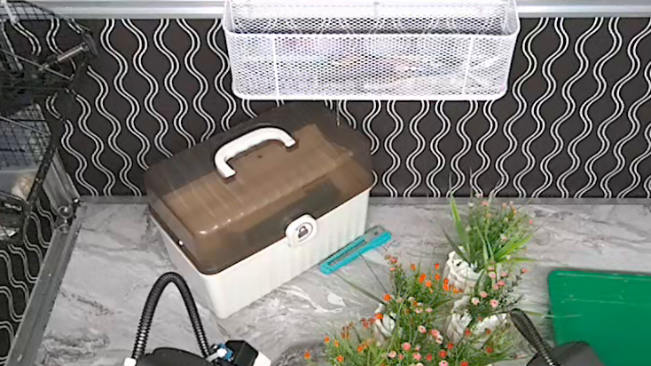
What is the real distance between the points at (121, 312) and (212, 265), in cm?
22.5
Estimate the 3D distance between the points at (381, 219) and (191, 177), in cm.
38.5
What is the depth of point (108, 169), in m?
1.221
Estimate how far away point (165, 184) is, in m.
0.963
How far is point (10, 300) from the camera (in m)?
1.083
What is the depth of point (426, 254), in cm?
115.5
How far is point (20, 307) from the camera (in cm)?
112.2
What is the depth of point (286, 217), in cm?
100.5
